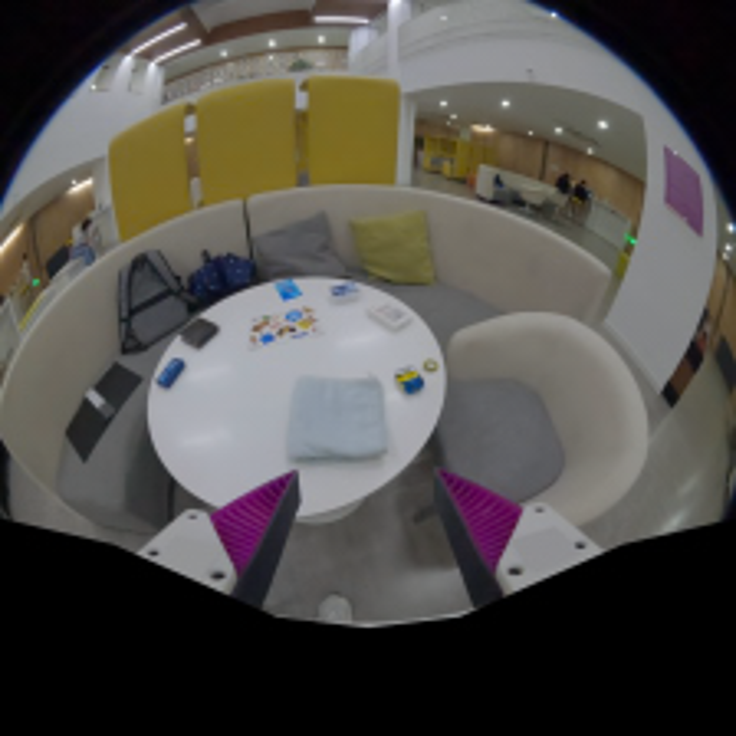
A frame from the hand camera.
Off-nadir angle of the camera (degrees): 42°
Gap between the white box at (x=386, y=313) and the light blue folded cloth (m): 0.192 m
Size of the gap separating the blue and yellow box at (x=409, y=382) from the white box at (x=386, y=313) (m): 0.168 m
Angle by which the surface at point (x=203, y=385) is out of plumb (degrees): 90°
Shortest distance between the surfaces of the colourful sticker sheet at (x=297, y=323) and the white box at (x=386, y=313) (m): 0.148 m
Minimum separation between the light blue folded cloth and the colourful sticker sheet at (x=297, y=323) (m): 0.161 m
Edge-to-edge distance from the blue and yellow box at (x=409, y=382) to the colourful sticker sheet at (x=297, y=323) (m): 0.256 m
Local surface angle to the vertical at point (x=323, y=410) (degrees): 89°
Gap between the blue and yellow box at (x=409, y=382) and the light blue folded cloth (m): 0.041 m
